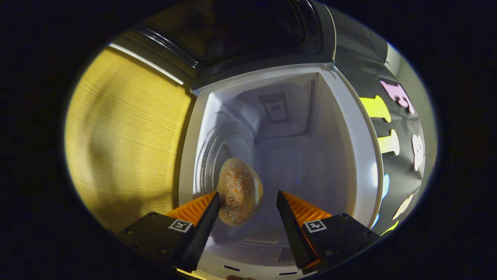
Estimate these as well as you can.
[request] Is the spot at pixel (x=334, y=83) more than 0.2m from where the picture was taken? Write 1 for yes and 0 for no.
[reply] 0
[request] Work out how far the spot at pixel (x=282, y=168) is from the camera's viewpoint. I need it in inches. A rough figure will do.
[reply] 14in
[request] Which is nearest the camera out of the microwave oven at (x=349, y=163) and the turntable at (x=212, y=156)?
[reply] The microwave oven
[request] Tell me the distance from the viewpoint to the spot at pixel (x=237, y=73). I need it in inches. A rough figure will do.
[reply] 6in
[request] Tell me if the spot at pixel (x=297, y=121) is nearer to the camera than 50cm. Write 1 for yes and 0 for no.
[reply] 1
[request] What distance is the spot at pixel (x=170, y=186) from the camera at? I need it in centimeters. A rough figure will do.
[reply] 14cm
